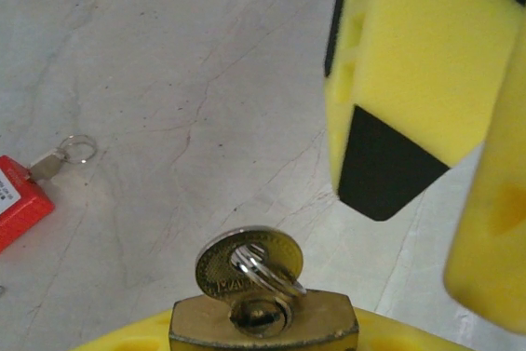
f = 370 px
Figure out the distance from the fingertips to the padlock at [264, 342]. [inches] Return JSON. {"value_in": 1.4}
